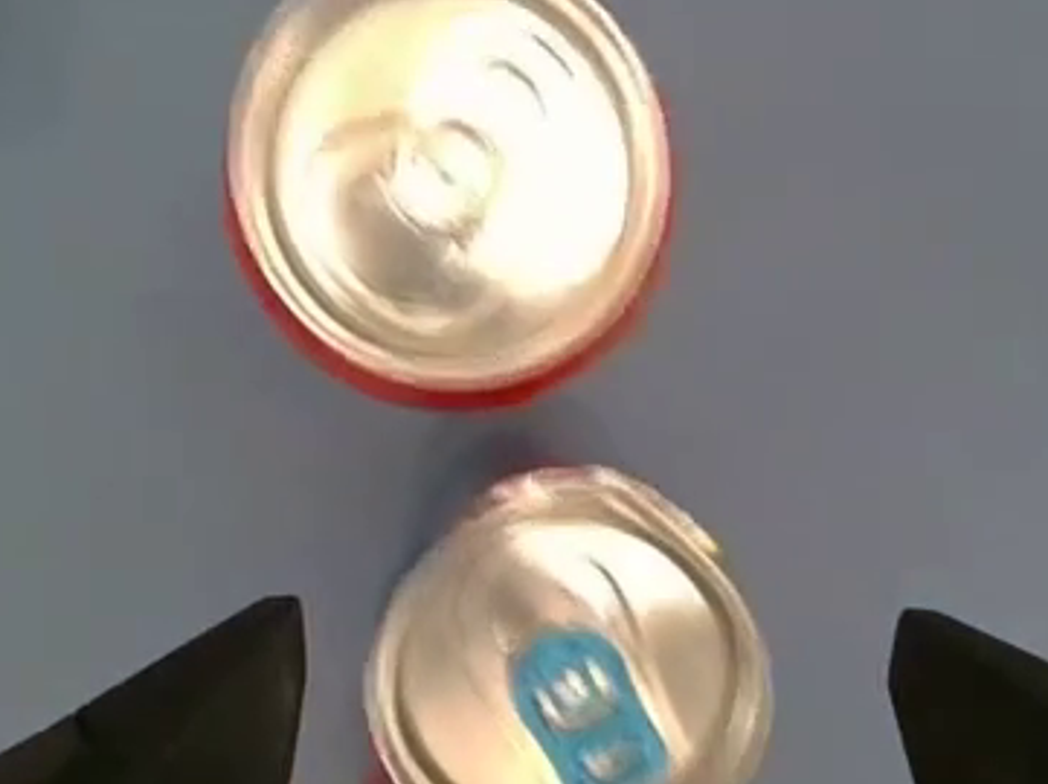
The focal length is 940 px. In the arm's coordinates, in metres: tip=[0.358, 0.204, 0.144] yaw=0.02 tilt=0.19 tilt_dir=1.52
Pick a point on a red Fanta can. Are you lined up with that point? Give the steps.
Red Fanta can: at (454, 181)
Spot straight below the gripper: (591, 598)
Error right in the picture: about -0.019 m
Error up in the picture: about 0.056 m
Picture right, in the arm's axes = (cos(yaw), sin(yaw)) = (cos(0.02), sin(0.02)) = (1.000, 0.020)
Picture up, in the arm's axes = (-sin(yaw), cos(yaw)) = (-0.020, 1.000)
Move = error right * picture right + error up * picture up = -0.019 * (1.000, 0.020) + 0.056 * (-0.020, 1.000) = (-0.020, 0.056) m
New position = tip + move = (0.358, 0.204) + (-0.020, 0.056) = (0.338, 0.260) m
Length of the move = sqrt((-0.020)^2 + 0.056^2) = 0.059 m
Lined up (within 0.02 m)? 0.059 >= 0.02, so no
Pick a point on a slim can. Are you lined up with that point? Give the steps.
Slim can: at (553, 678)
Spot straight below the gripper: (591, 598)
Error right in the picture: about -0.005 m
Error up in the picture: about -0.011 m
Picture right, in the arm's axes = (cos(yaw), sin(yaw)) = (cos(0.02), sin(0.02)) = (1.000, 0.020)
Picture up, in the arm's axes = (-sin(yaw), cos(yaw)) = (-0.020, 1.000)
Move = error right * picture right + error up * picture up = -0.005 * (1.000, 0.020) + (-0.011) * (-0.020, 1.000) = (-0.005, -0.011) m
New position = tip + move = (0.358, 0.204) + (-0.005, -0.011) = (0.353, 0.193) m
Length of the move = sqrt((-0.005)^2 + (-0.011)^2) = 0.012 m
Lined up (within 0.02 m)? 0.012 < 0.02, so yes
